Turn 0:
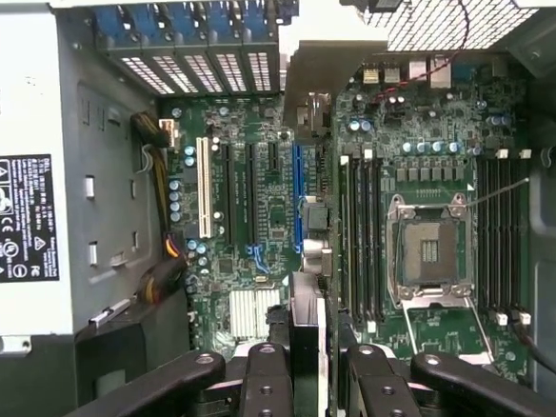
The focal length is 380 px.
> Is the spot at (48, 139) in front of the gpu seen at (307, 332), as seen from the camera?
No
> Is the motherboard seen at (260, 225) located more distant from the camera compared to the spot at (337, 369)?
Yes
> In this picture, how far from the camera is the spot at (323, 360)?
About 12.1 centimetres
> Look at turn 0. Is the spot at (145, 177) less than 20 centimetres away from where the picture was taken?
No
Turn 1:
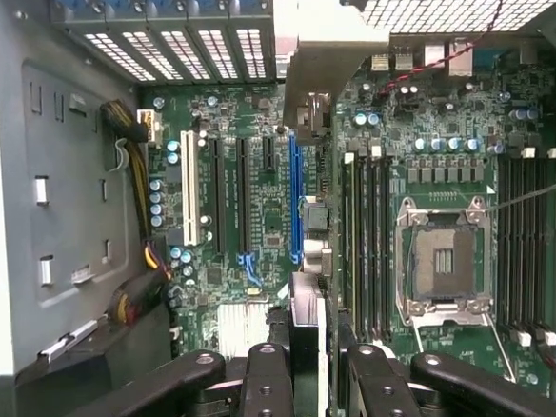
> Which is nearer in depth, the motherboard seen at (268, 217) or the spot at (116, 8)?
The spot at (116, 8)
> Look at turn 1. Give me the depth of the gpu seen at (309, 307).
About 13.3 centimetres
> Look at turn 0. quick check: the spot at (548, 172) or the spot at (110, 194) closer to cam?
The spot at (110, 194)
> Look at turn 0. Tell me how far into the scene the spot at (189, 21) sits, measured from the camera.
About 21.2 centimetres
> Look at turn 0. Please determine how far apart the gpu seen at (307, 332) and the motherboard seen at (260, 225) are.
About 21.4 centimetres
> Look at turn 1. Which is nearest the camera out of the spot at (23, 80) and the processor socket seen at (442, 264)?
The spot at (23, 80)
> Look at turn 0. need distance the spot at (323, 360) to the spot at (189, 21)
About 19.1 centimetres
